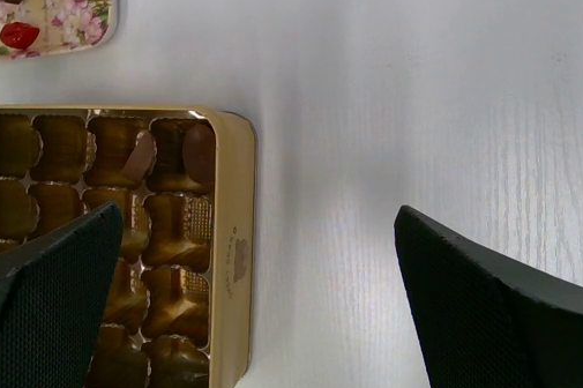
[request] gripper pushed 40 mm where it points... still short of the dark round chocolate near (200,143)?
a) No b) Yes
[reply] b
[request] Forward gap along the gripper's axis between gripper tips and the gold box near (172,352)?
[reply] 6 mm
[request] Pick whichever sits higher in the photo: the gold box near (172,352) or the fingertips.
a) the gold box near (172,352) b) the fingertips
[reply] b
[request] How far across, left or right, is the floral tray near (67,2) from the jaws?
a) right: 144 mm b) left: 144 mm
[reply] b
